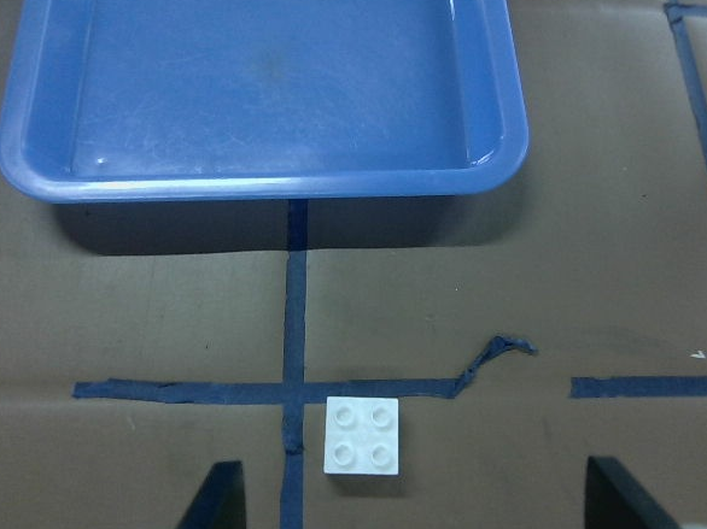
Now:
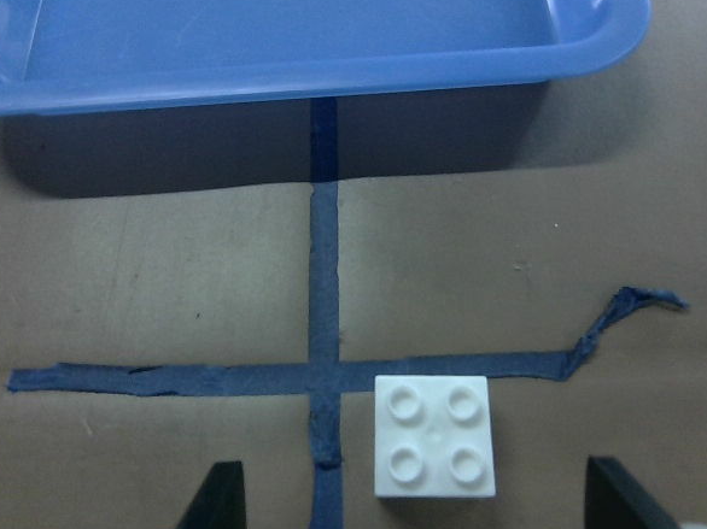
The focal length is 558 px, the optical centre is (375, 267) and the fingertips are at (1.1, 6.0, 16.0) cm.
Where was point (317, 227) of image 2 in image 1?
[291, 285]
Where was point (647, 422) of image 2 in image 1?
[502, 428]
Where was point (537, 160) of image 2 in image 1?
[448, 240]
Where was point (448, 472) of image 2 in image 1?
[369, 460]
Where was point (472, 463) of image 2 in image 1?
[385, 454]
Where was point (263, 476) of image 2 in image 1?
[251, 459]
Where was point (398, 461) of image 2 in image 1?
[339, 452]
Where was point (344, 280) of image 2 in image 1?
[309, 324]
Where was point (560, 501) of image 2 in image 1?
[442, 477]
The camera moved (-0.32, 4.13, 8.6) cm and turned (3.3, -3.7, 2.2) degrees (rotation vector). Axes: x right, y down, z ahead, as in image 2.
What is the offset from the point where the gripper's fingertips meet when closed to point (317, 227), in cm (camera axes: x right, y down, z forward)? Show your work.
Match in image 1: (291, 285)
Lens distortion: small
Without the rotation = (291, 285) rotated by (-3.3, 3.7, -2.2) degrees = (329, 320)
Disparity in y = 320 − 227 = 93 px
Pixels from centre = 320 − 267 = 53 px
Depth = (focal length × move down − pixels from centre × move ahead) / disparity = (558 × 4.13 − 53 × 8.6) / 93 = (2304.54 − 455.8) / 93 = 1848.74 / 93 = 19.9 cm
Right of the camera = (x − centre x) × depth / focal length = (317 − 375) × 19.9 / 558 = -2.1 cm
Down from the camera = (y − centre y) × depth / focal length = (227 − 267) × 19.9 / 558 = -1.4 cm
Offset = (right, down, depth) − fingertips = (-2.1, -1.4, 19.9) − (1.1, 6.0, 16.0) = (-3.2, -7.4, 3.9) cm
Between the fingers? no
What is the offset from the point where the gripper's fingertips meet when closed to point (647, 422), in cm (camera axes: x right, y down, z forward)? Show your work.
Match in image 1: (502, 428)
Lens distortion: small
Without the rotation = (502, 428) rotated by (-3.3, 3.7, -2.2) degrees = (550, 461)
Disparity in x = 550 − 647 = -97 px
Pixels from centre = 550 − 375 = 175 px
Depth = (focal length × move right − pixels from centre × move ahead) / disparity = (558 × (-0.32) − 175 × 8.6) / (-97) = (-178.56 − 1505) / (-97) = -1683.56 / (-97) = 17.4 cm
Right of the camera = (x − centre x) × depth / focal length = (647 − 375) × 17.4 / 558 = 8.5 cm
Down from the camera = (y − centre y) × depth / focal length = (422 − 267) × 17.4 / 558 = 4.8 cm
Offset = (right, down, depth) − fingertips = (8.5, 4.8, 17.4) − (1.1, 6.0, 16.0) = (7.4, -1.2, 1.4) cm
Between the fingers? no
